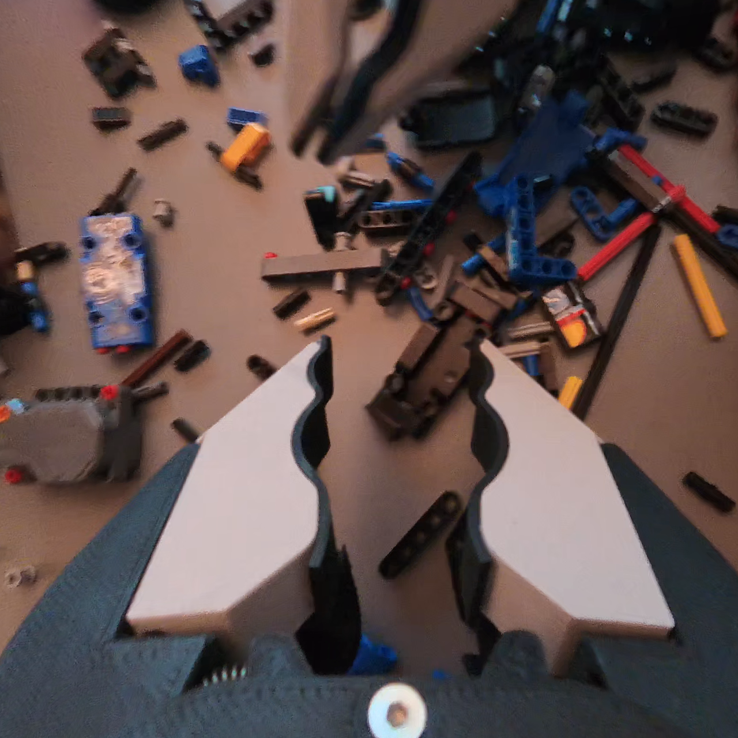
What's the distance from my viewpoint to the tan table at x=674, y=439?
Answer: 6.1 inches
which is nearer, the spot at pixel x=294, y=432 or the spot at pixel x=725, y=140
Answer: the spot at pixel x=294, y=432
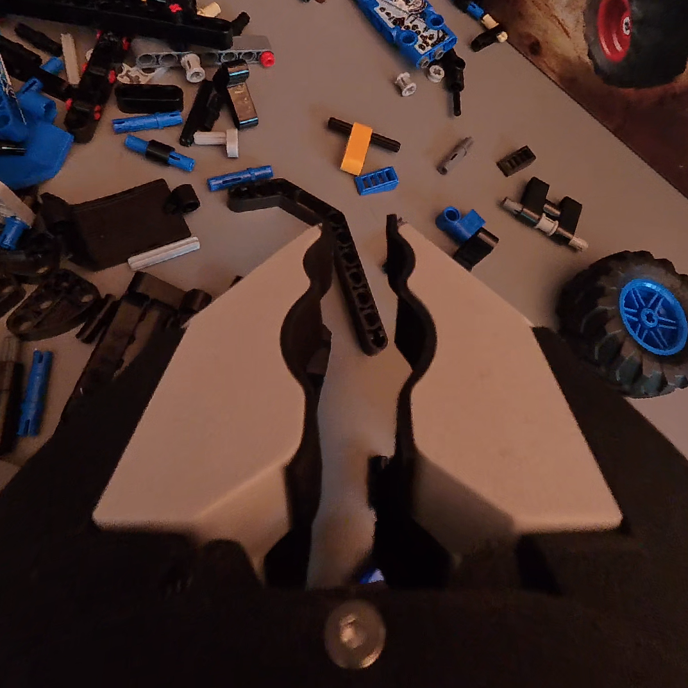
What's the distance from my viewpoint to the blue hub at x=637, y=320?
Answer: 7.6 inches
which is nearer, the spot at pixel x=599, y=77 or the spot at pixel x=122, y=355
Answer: the spot at pixel x=122, y=355
